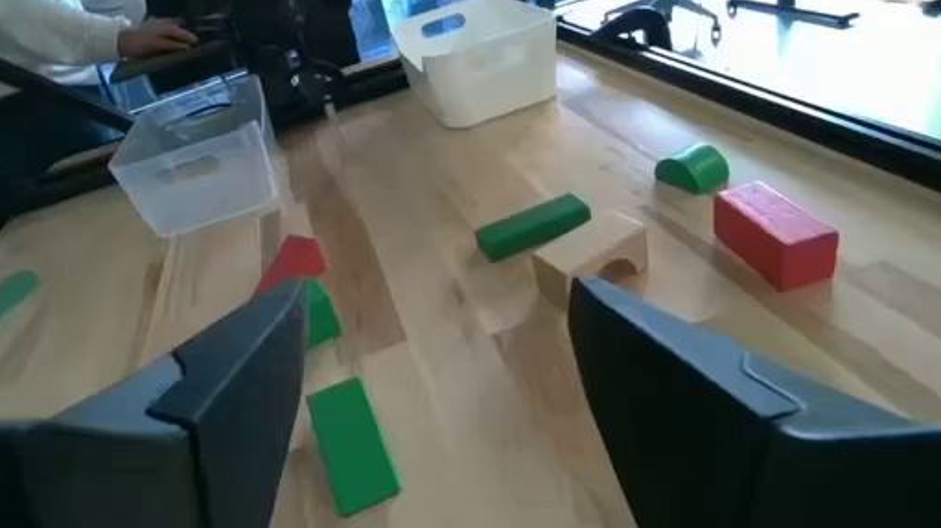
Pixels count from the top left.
Question: What's the sideways correction so the jaws line up with the small green wooden block at column 695, row 170? Measure in millimeters. A rough figure will do.
Answer: Right 197 mm

Question: Looking at this photo, what's the depth of the small green wooden block at column 695, row 170? Measure in millimeters. A rough figure will do.
Answer: 405 mm

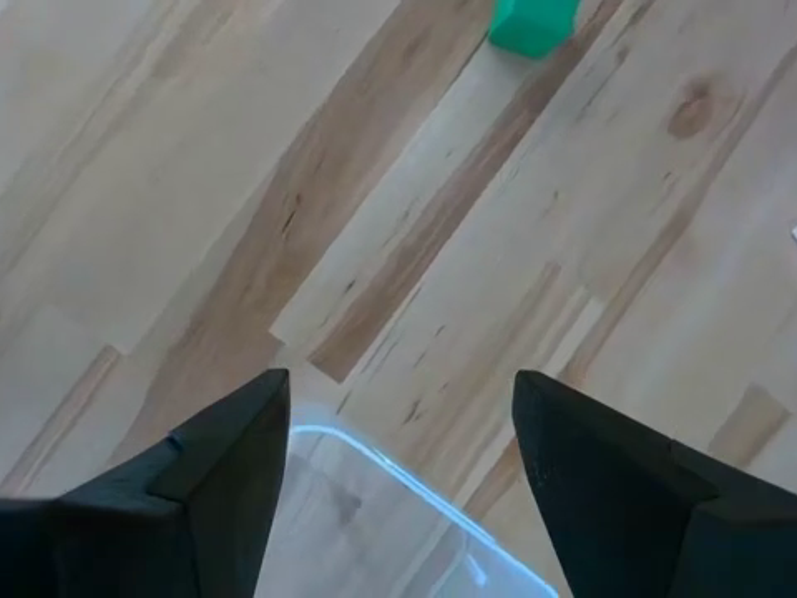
Question: What's the sideways correction so the jaws line up with the green cube at column 530, row 30? Measure in millimeters. A rough figure will do.
Answer: Right 66 mm

Question: Looking at this photo, what's the depth of the green cube at column 530, row 30? Measure in millimeters. A rough figure will do.
Answer: 245 mm

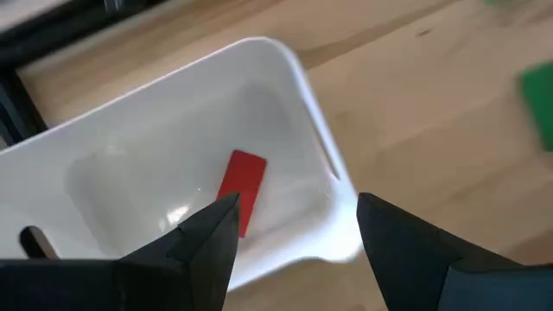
Question: What's the sideways correction so the jaws line up with the red block at column 243, row 178? Measure in millimeters. A rough figure will do.
Answer: Left 39 mm

Question: Looking at this photo, what's the depth of the red block at column 243, row 178? Measure in millimeters. A rough figure will do.
Answer: 229 mm

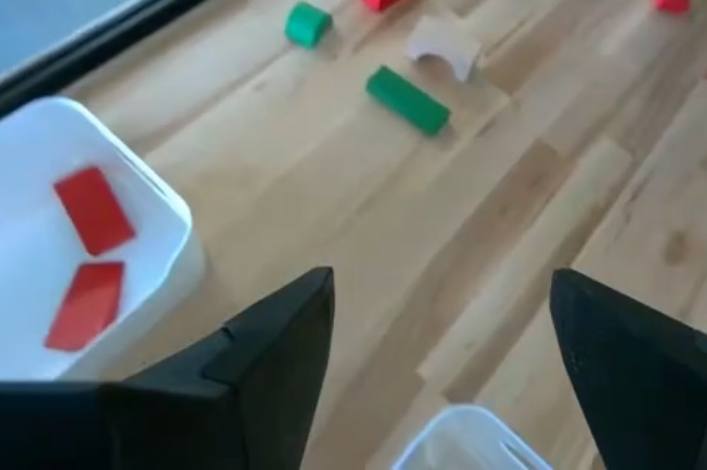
Question: What's the sideways correction so the jaws line up with the white bin at column 11, row 254? Measure in millimeters. A rough figure will do.
Answer: Left 288 mm

Question: Looking at this photo, what's the depth of the white bin at column 11, row 254? Measure in millimeters. A rough figure will do.
Answer: 329 mm

